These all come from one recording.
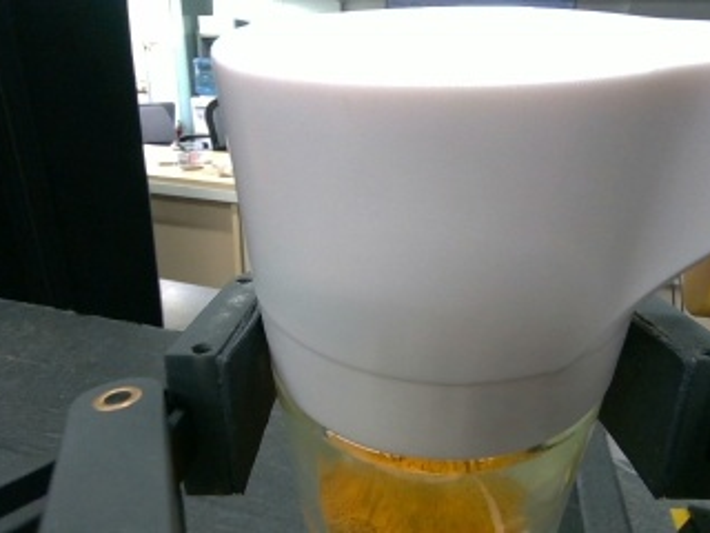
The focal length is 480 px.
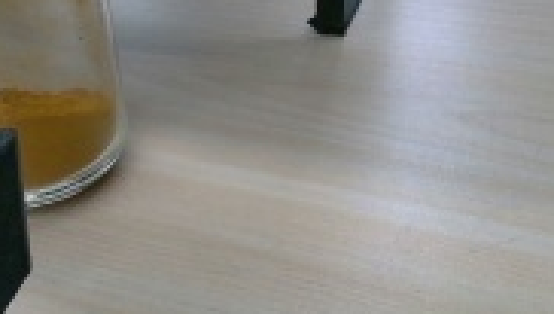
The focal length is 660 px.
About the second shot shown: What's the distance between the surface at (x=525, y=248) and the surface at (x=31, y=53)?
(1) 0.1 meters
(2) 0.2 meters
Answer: 2
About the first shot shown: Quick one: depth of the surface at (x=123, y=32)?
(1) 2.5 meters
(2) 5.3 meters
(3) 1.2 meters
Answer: 3
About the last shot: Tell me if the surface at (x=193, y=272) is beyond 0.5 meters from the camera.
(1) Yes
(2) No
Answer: 2
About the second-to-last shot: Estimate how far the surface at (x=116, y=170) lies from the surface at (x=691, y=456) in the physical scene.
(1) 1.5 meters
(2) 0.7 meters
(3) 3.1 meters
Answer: 1
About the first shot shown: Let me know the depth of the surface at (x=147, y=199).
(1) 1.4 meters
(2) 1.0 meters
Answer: 1
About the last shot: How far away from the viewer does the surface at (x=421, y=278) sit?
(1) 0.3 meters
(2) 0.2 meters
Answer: 2
